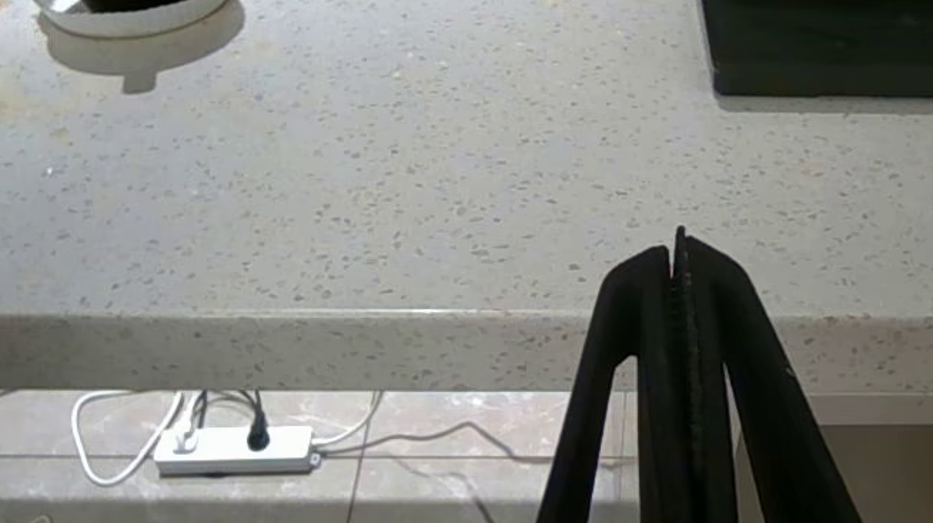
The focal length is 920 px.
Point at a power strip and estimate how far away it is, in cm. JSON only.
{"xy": [204, 453], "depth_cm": 127.7}
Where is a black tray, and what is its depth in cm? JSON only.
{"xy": [795, 47], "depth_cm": 43.1}
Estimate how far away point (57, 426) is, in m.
1.33
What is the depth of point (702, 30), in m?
0.43
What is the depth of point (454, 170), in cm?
34.9
